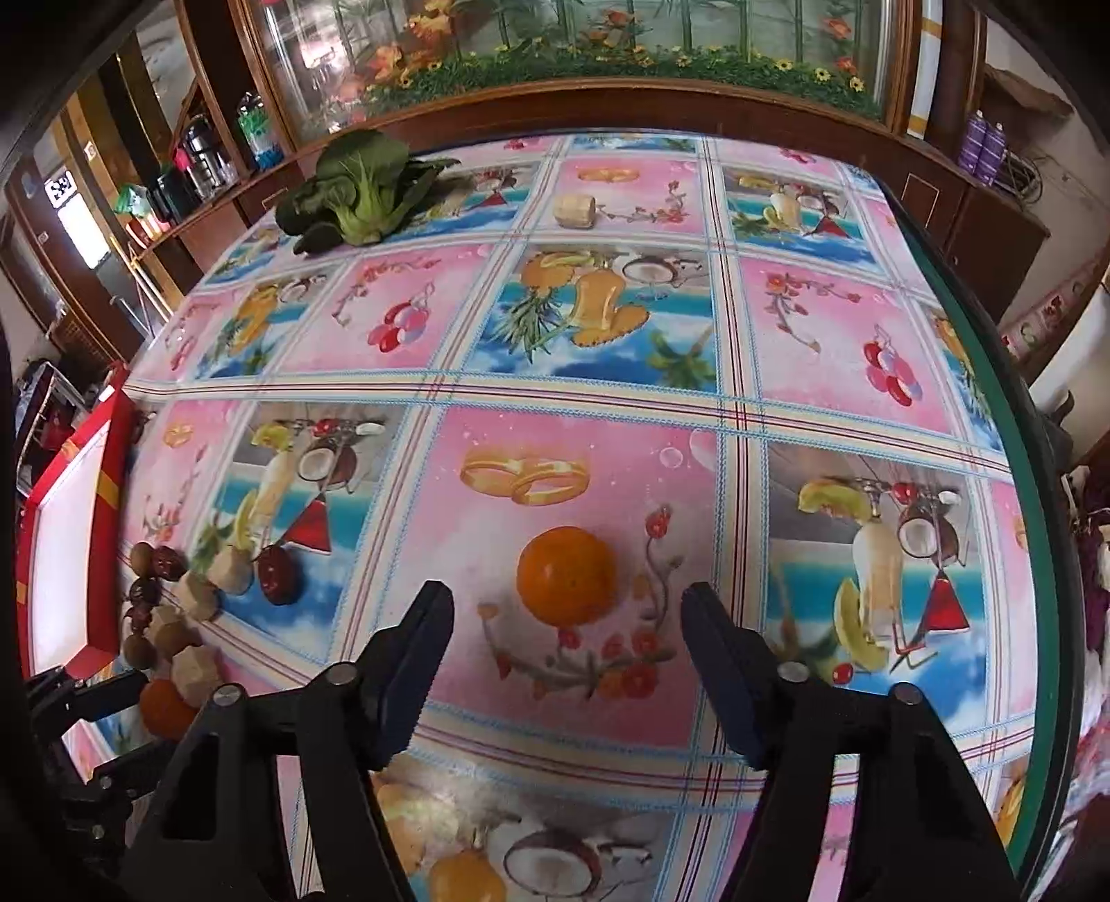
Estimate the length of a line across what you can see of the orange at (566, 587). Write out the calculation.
Physical size ≈ 3.8 cm
Opposite edges: (566, 526), (566, 627)
Size in the image = 627 - 526 = 101 px
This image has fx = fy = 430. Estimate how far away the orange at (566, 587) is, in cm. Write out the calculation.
Distance = focal length × physical size / size in the image = 430 × 3.8 / 101 = 16.2 cm
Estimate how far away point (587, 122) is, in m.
0.82
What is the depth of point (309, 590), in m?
0.17
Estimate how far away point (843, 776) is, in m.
0.10
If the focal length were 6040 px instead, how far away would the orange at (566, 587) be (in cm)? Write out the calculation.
Distance = focal length × physical size / size in the image = 6040 × 3.8 / 101 = 227.2 cm
